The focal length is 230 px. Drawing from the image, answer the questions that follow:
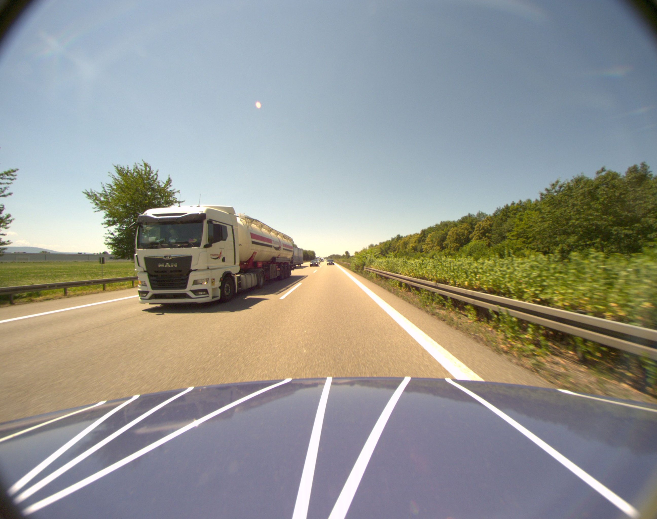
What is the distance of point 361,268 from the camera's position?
871 inches

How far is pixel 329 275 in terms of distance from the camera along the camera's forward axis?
22369 millimetres

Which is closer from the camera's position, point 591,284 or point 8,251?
point 591,284

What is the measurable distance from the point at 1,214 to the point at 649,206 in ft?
159

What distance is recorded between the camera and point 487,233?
59084 mm

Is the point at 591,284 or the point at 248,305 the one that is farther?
the point at 248,305

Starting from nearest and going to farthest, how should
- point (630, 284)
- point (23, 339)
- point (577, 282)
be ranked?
1. point (630, 284)
2. point (577, 282)
3. point (23, 339)

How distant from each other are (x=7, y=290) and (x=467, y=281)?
64.9 ft

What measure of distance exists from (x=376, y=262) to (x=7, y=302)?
20.4 meters

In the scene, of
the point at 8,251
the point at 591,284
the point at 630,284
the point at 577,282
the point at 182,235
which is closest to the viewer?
the point at 630,284

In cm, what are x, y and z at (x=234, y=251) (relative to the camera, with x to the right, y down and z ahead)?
(-392, -43, 951)

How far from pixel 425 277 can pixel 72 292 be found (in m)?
19.6

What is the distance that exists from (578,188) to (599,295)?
1498 inches

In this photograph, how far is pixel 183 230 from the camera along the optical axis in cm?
932

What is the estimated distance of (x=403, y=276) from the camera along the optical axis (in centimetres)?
998

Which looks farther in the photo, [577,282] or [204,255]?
[204,255]

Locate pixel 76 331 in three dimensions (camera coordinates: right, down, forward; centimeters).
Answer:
(-644, 177, 587)

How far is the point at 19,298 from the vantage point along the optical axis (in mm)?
11214

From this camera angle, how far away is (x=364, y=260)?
79.4 ft

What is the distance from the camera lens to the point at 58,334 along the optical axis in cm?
567

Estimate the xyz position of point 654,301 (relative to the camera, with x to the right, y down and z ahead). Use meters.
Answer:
(3.51, 0.43, 2.49)

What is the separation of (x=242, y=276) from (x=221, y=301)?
2670mm

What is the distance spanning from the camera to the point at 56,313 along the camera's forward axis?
27.0 ft
